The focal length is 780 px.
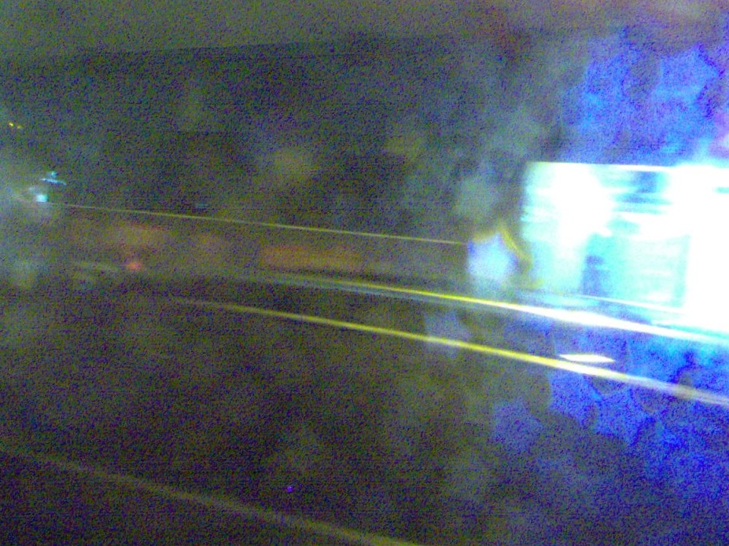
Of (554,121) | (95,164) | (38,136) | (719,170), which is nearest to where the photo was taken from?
(719,170)

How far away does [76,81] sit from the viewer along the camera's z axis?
937 cm

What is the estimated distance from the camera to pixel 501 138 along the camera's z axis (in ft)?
22.4

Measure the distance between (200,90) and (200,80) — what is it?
5.0 inches

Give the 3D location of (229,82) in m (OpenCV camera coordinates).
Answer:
(-1.48, -2.00, 8.35)

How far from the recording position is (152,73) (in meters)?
8.82

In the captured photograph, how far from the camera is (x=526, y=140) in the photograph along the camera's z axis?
6.71m

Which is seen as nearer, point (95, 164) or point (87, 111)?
point (87, 111)

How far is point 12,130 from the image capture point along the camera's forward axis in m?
9.88

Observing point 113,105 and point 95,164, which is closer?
point 113,105

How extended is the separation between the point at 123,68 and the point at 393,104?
364cm

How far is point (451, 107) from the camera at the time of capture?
716 centimetres

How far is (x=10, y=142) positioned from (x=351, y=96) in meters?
5.05

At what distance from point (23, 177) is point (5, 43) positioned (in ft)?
5.55

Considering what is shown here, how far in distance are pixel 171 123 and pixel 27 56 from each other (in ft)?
8.71

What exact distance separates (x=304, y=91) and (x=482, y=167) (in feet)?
6.96

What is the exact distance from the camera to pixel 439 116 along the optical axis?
7.19 metres

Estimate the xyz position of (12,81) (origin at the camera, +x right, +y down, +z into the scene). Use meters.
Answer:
(-4.69, -2.46, 10.00)

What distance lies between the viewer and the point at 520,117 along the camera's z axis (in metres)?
6.78

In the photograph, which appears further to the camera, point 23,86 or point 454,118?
point 23,86

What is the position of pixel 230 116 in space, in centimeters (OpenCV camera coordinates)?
(-145, -162, 824)

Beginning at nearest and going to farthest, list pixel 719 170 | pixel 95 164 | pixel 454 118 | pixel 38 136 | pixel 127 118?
pixel 719 170
pixel 454 118
pixel 127 118
pixel 38 136
pixel 95 164

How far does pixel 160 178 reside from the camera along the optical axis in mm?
12923
